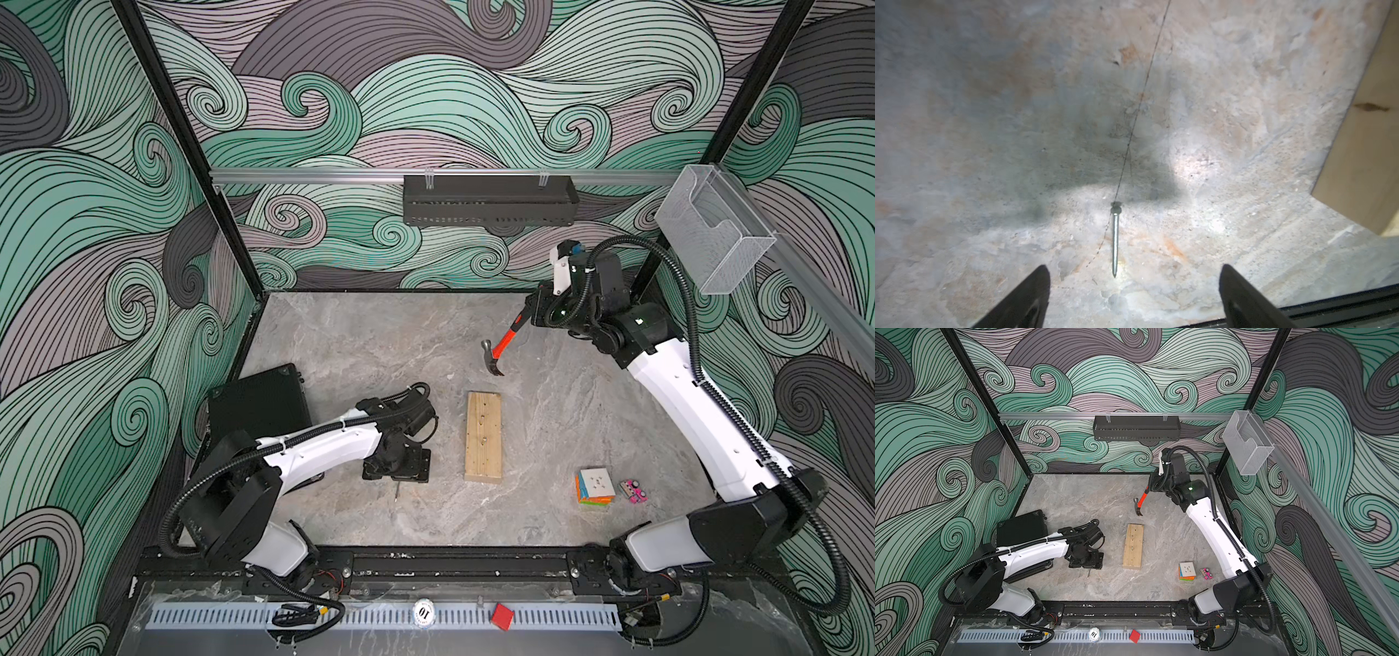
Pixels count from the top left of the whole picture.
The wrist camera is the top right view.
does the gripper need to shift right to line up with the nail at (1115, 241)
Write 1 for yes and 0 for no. 0
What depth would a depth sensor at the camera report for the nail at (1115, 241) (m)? 0.127 meters.
